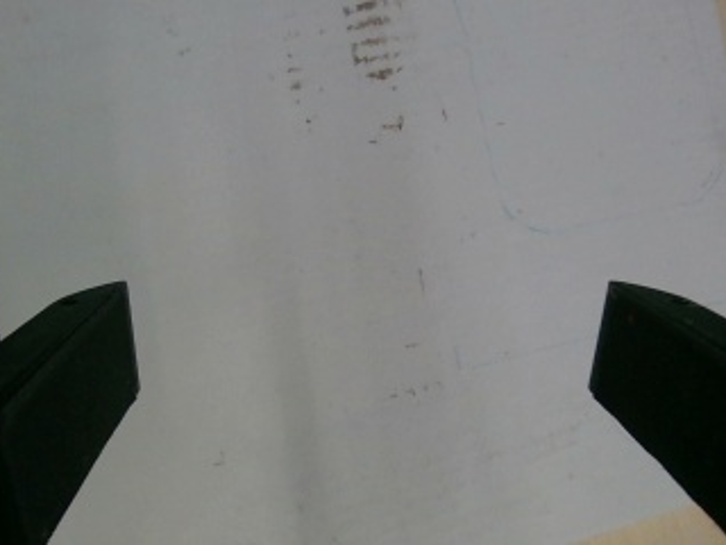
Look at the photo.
Along the viewing direction, how far away is the surface at x=513, y=305 (centimetres)? Digits only.
32.2
Estimate, in the real 3D scene, the distance from the surface at x=686, y=330 to the surface at x=513, y=305. Use centimetres. Digits only.
24.7
What's the depth of the surface at x=178, y=51 in this frame (centimetres)? Digits only.
27.9
Of the surface at x=62, y=116 and the surface at x=724, y=514, which is a longer way from the camera?
surface at x=62, y=116
How far does the surface at x=425, y=23 lie from the point of view of this shot (centimetres)? Digits only.
32.0
What's the distance from my viewpoint to the surface at x=686, y=330 (centimetres)? Digits only.
8.0
